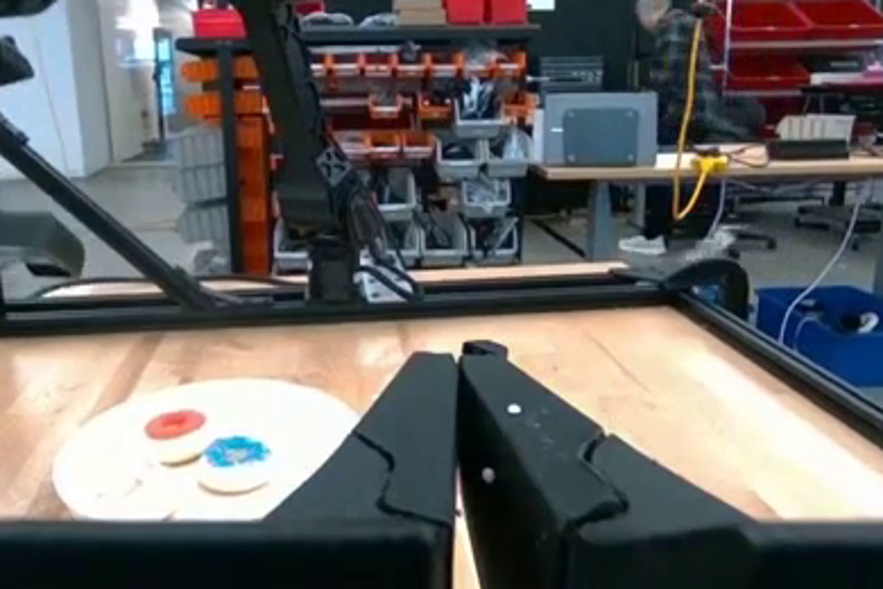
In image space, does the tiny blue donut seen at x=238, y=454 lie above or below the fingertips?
Below
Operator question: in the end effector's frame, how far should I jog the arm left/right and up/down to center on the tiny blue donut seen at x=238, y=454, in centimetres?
Left: 10.3 centimetres, then down: 23.8 centimetres
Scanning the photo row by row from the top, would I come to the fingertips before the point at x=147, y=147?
No
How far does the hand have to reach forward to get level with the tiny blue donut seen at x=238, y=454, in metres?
Approx. 0.298 metres
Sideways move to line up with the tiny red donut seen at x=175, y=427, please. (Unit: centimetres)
Left: 15.3 centimetres
